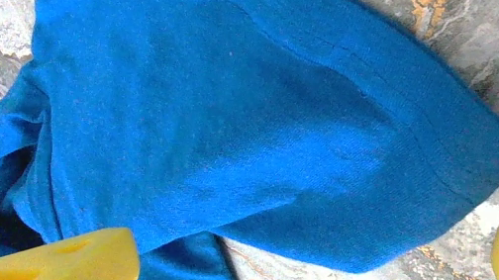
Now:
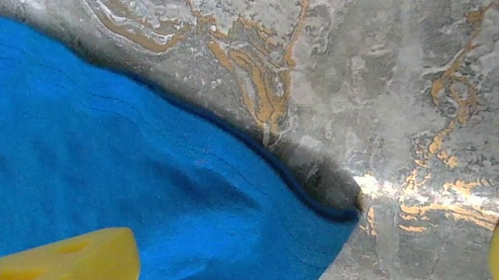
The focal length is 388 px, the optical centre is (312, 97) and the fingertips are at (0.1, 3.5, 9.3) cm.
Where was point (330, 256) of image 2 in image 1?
[490, 189]
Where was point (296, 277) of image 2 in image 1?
[436, 212]
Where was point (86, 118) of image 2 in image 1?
[182, 4]
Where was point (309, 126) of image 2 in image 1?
[495, 9]
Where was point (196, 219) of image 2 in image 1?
[307, 129]
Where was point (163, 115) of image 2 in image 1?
out of view
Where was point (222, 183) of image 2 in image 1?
[346, 88]
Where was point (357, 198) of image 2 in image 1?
out of view
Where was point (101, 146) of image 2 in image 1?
[193, 42]
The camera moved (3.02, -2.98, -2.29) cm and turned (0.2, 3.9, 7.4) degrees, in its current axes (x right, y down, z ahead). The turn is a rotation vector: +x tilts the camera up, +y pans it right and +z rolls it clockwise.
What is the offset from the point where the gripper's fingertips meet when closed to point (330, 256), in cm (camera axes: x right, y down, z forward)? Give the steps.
Match in image 1: (490, 189)
Lens distortion: small
With the camera's turn undone = (490, 189) rotated by (-0.2, -3.9, -7.4) degrees = (469, 166)
Disparity in x = 469 − 330 = 139 px
Pixels from centre = 469 − 312 = 157 px
Depth = (focal length × move right − pixels from centre × move ahead) / disparity = (388 × 3.02 − 157 × (-2.29)) / 139 = (1171.76 − (-359.53)) / 139 = 1531.29 / 139 = 11.0 cm
Right of the camera = (x − centre x) × depth / focal length = (330 − 312) × 11.0 / 388 = 0.5 cm
Down from the camera = (y − centre y) × depth / focal length = (256 − 97) × 11.0 / 388 = 4.5 cm
Offset = (right, down, depth) − fingertips = (0.5, 4.5, 11.0) − (0.1, 3.5, 9.3) = (0.4, 1.0, 1.7) cm
If I closed now, would that point be between the fingertips? maybe
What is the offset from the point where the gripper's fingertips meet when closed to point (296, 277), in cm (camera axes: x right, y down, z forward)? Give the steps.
Match in image 1: (436, 212)
Lens distortion: small
With the camera's turn undone = (436, 212) rotated by (-0.2, -3.9, -7.4) degrees = (421, 196)
Disparity in x = 421 − 296 = 125 px
Pixels from centre = 421 − 312 = 109 px
Depth = (focal length × move right − pixels from centre × move ahead) / disparity = (388 × 3.02 − 109 × (-2.29)) / 125 = (1171.76 − (-249.61)) / 125 = 1421.37 / 125 = 11.4 cm
Right of the camera = (x − centre x) × depth / focal length = (296 − 312) × 11.4 / 388 = -0.5 cm
Down from the camera = (y − centre y) × depth / focal length = (277 − 97) × 11.4 / 388 = 5.3 cm
Offset = (right, down, depth) − fingertips = (-0.5, 5.3, 11.4) − (0.1, 3.5, 9.3) = (-0.6, 1.8, 2.1) cm
If I closed now, would that point be between the fingertips? no
